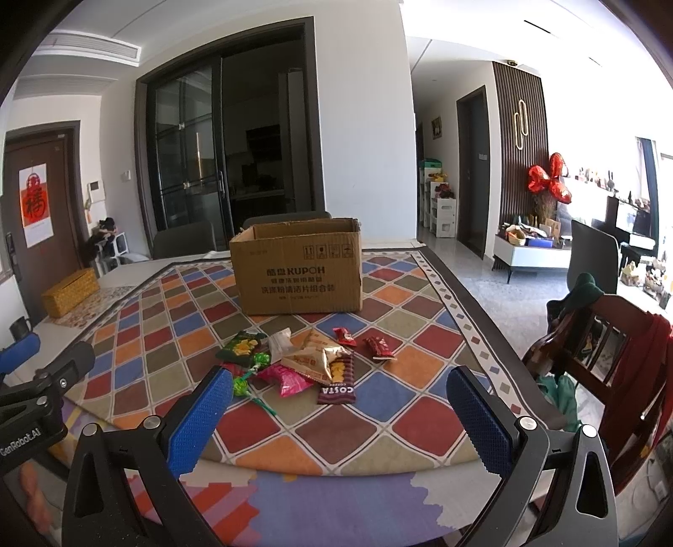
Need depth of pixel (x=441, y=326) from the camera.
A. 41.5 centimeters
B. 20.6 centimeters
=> A. 41.5 centimeters
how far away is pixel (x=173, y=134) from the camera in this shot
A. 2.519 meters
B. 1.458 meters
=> B. 1.458 meters
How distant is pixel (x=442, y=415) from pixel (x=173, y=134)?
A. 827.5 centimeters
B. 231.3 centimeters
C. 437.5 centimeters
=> B. 231.3 centimeters
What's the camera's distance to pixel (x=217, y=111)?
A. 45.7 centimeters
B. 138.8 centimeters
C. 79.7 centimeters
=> B. 138.8 centimeters
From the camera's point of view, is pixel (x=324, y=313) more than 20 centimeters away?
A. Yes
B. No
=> A. Yes
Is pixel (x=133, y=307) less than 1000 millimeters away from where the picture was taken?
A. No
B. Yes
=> B. Yes
